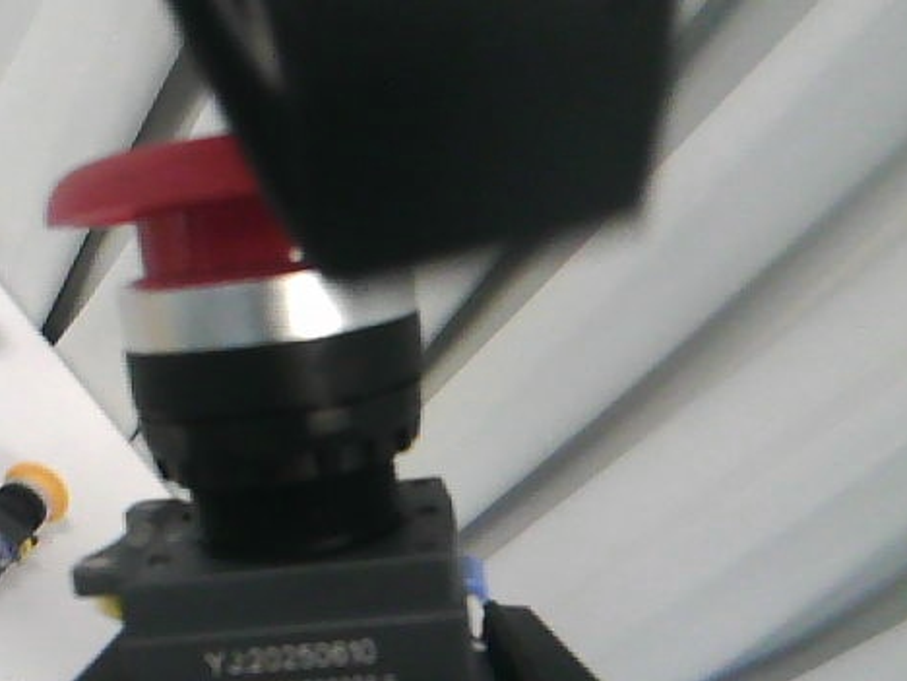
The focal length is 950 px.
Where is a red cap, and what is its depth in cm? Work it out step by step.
Location: (210, 231)
Edges: (163, 143), (182, 286)
Apparent span = sqrt((182 - 163)^2 + (286 - 143)^2) = 144 px
Actual span ≈ 1.2 cm
Distance from the camera = focal length * actual span / apparent span = 950 * 1.2 / 144 = 7.9 cm
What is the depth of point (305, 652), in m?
0.086
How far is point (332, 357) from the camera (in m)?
0.082
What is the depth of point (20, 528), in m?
0.494
